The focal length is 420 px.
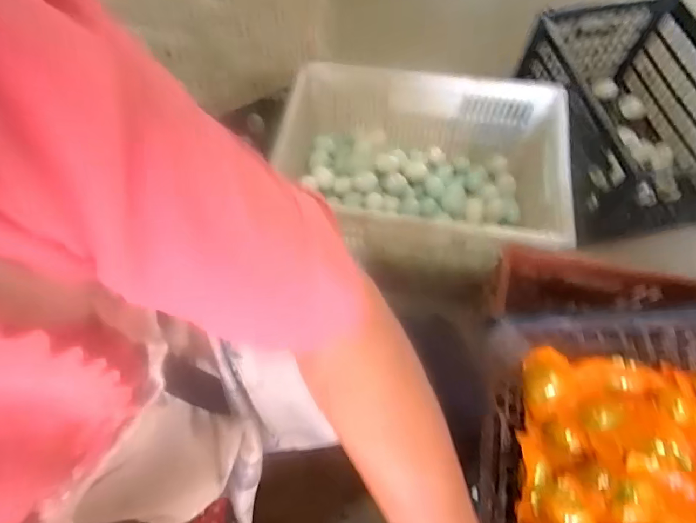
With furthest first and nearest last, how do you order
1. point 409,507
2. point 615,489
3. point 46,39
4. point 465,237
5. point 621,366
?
point 465,237 → point 621,366 → point 615,489 → point 409,507 → point 46,39

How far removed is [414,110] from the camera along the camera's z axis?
81.5cm

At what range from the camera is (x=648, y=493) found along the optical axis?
0.458 meters

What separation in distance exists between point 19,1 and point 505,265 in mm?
651

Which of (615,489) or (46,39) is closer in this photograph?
(46,39)

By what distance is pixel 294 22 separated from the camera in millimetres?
734

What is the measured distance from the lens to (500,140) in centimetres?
85.7

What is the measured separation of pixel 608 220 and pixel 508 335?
50.6 centimetres

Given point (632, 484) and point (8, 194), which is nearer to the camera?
point (8, 194)

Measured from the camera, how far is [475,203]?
0.863m

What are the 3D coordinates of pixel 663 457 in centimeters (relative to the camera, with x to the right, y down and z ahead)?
(34.8, 21.6, 46.6)

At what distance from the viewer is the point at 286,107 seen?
0.816 meters

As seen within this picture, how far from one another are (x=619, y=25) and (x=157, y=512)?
1.180m

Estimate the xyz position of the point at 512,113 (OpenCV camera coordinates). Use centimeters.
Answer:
(31.0, -27.9, 79.6)

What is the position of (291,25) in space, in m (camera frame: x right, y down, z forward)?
(-0.098, -0.412, 0.737)

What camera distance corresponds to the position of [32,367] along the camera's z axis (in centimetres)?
14.8

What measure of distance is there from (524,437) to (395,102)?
0.602 m

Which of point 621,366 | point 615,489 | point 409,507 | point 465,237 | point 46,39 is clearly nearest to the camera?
point 46,39

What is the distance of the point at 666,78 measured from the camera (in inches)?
36.33

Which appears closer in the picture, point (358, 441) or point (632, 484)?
point (358, 441)

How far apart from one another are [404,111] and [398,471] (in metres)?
0.704

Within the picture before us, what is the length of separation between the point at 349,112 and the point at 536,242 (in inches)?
16.96

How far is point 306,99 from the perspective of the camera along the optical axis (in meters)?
0.801
